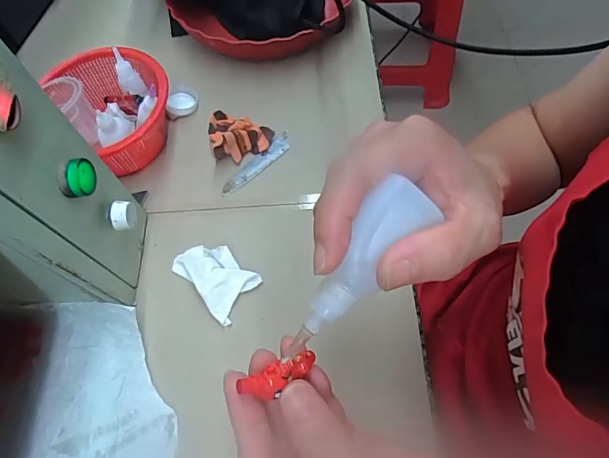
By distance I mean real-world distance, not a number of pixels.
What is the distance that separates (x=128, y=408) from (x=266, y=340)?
13.4cm

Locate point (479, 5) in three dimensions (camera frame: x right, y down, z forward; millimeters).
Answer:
(527, -675, 1318)

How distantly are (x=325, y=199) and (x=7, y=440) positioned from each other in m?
0.364

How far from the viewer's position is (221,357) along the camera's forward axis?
0.405 m

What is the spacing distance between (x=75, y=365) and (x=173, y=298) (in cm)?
10.3

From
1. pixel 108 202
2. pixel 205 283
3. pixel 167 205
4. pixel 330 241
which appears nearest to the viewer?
pixel 330 241

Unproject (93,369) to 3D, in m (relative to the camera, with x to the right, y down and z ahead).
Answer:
(-0.186, 0.124, 0.367)

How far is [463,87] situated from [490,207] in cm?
130.1

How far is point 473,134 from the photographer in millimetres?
1430

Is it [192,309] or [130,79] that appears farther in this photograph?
[130,79]

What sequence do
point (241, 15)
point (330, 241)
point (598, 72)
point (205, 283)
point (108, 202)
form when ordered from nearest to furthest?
point (330, 241)
point (598, 72)
point (108, 202)
point (205, 283)
point (241, 15)

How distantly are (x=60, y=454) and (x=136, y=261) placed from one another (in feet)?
0.567

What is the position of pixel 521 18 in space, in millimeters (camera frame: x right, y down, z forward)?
(700, -682, 1420)

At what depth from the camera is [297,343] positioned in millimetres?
185

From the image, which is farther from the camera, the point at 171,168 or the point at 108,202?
the point at 171,168

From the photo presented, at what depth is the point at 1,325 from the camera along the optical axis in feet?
1.265

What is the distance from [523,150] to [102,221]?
0.345 meters

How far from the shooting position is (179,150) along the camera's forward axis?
49.8cm

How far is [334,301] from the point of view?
18.2cm

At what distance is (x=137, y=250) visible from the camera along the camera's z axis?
1.379ft

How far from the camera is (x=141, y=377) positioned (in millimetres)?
368

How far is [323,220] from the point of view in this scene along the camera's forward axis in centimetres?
17.1

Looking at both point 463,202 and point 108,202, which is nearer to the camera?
point 463,202
